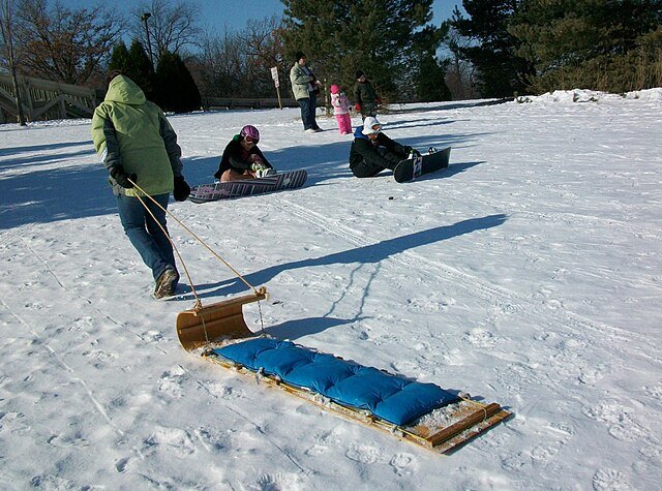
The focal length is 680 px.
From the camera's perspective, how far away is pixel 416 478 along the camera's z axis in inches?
107

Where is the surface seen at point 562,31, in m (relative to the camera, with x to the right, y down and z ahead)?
(7.08, -6.55, 20.89)

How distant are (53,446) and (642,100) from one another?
55.7 ft

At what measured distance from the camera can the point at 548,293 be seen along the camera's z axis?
4832 millimetres

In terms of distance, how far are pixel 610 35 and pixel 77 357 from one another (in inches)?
849

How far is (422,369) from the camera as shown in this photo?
376 centimetres

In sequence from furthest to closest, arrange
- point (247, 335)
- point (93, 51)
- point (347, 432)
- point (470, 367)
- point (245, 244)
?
1. point (93, 51)
2. point (245, 244)
3. point (247, 335)
4. point (470, 367)
5. point (347, 432)

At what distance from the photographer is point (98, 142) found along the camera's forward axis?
198 inches

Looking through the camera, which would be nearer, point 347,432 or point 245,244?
point 347,432

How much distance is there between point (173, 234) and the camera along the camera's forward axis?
7.46 meters

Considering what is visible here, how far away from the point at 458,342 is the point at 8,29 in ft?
77.4

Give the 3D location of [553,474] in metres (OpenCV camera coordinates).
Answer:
(0.88, 0.91, 2.70)

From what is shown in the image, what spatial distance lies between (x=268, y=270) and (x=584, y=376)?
3.05 meters

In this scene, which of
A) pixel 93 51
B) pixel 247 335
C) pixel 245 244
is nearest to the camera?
pixel 247 335

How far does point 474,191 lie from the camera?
8438 mm

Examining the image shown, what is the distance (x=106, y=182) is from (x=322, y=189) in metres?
3.97

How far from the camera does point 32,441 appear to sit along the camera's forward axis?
10.6ft

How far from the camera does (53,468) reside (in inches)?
118

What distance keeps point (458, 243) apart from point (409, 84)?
22181mm

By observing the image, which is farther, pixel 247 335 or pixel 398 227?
pixel 398 227

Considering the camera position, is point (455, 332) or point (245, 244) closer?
point (455, 332)

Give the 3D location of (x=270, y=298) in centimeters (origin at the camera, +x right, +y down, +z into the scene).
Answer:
(-46, 40, 519)

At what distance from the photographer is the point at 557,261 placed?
5531 millimetres
